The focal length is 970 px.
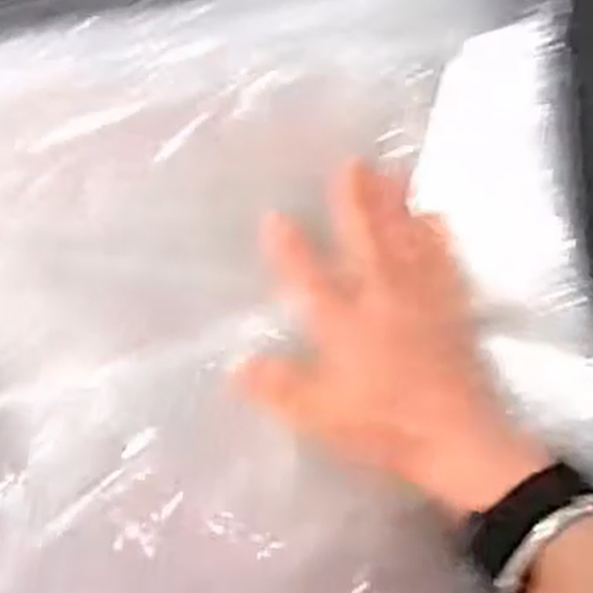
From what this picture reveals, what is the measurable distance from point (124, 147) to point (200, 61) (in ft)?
0.19

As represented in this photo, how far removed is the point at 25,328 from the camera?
0.47m

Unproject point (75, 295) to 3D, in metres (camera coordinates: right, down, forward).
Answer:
(-0.110, 0.000, 0.482)

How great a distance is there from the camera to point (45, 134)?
0.47m

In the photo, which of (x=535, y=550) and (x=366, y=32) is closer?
(x=535, y=550)

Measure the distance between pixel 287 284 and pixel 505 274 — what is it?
108 mm

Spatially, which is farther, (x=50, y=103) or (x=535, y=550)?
(x=50, y=103)

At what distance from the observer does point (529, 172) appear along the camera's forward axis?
0.50 metres

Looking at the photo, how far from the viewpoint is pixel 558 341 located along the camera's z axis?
49.5cm

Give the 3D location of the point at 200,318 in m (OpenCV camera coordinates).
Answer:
(-0.049, 0.011, 0.497)

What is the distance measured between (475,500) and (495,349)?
94 millimetres

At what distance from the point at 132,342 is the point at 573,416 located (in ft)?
0.69

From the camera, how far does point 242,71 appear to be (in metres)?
0.48

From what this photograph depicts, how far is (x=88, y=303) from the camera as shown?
19.02 inches

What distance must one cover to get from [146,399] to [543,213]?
21.4 centimetres

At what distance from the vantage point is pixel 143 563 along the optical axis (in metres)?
0.48

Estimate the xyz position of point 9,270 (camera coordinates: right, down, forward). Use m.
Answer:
(-0.142, -0.012, 0.472)

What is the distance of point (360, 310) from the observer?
49.2 cm

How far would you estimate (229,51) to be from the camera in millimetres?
478

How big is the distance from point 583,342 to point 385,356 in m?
0.09

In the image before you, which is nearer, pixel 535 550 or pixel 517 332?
pixel 535 550
